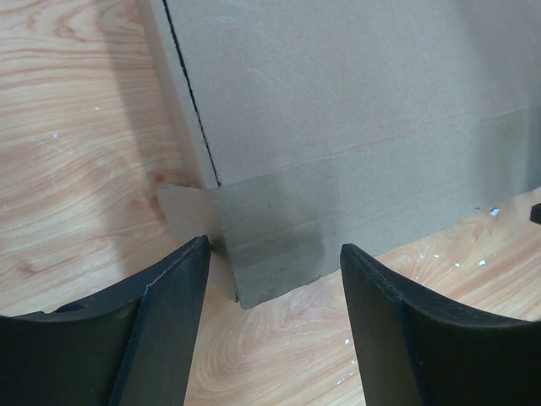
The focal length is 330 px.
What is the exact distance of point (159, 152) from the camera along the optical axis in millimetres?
188

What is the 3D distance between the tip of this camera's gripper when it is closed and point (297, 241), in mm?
11

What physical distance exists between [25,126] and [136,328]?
0.495ft

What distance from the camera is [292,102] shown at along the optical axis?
0.495 ft

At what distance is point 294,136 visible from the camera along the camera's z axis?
149mm

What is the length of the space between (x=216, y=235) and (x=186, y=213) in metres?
0.029

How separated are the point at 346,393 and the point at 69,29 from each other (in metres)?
0.273

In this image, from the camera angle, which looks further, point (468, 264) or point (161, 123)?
point (468, 264)

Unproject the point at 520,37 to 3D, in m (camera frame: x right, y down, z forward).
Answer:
(0.158, -0.109, 0.211)

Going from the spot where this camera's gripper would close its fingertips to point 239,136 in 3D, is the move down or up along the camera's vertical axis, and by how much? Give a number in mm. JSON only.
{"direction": "up", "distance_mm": 48}

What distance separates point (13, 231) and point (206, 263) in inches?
4.02

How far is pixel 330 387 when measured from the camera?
0.211 metres

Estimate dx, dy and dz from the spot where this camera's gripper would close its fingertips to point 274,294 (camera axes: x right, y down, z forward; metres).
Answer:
(0.000, 0.022, 0.001)

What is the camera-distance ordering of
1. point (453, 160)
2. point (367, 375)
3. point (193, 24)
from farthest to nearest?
point (453, 160) > point (193, 24) > point (367, 375)

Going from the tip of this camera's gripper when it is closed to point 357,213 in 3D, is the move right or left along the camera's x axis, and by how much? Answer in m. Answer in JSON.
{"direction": "right", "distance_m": 0.041}

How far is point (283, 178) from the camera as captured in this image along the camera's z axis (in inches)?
5.73

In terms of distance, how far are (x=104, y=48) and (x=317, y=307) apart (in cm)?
19.9

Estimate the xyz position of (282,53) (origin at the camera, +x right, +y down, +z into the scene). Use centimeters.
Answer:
(0.3, -7.0, 15.2)

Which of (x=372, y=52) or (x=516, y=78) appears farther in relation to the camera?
(x=516, y=78)

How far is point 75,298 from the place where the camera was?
169 millimetres

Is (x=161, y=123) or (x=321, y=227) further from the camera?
(x=161, y=123)

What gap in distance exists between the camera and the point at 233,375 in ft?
0.630

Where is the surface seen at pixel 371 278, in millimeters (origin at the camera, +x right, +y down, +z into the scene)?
(29, 22, 101)

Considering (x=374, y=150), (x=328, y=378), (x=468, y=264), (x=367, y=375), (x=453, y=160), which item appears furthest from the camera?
(x=468, y=264)

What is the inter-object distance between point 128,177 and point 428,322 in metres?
0.167

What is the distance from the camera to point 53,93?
0.173 metres

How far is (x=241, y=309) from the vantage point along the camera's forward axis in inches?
7.75
